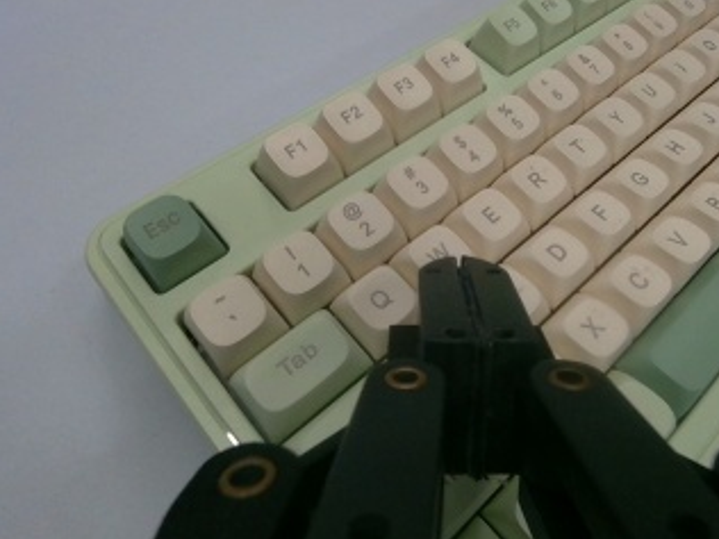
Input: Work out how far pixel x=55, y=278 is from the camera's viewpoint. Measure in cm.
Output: 16.0 cm
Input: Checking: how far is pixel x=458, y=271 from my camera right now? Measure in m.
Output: 0.097 m
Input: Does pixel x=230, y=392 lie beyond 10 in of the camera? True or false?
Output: false
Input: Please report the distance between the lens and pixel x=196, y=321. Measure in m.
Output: 0.111 m
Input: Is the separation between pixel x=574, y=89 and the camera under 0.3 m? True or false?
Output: true
